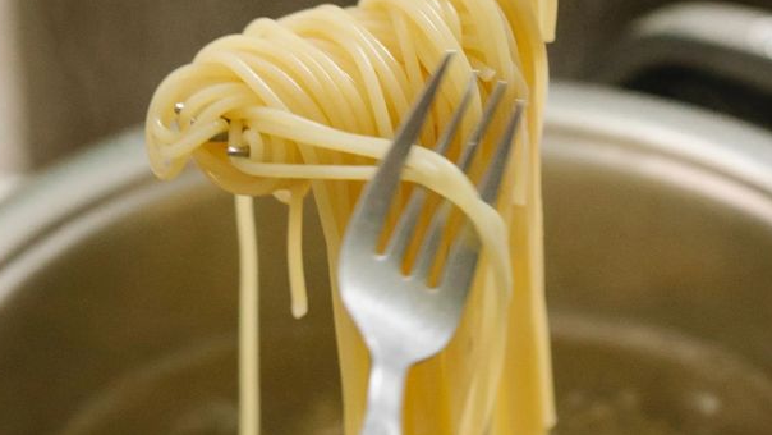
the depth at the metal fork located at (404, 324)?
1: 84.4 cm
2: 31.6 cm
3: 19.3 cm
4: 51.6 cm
4
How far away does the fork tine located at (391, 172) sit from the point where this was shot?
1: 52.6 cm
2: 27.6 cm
1
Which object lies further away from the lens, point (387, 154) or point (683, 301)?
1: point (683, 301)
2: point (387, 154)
1
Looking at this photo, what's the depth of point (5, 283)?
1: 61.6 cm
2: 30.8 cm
1
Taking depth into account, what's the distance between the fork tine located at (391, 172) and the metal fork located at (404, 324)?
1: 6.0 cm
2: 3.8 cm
2
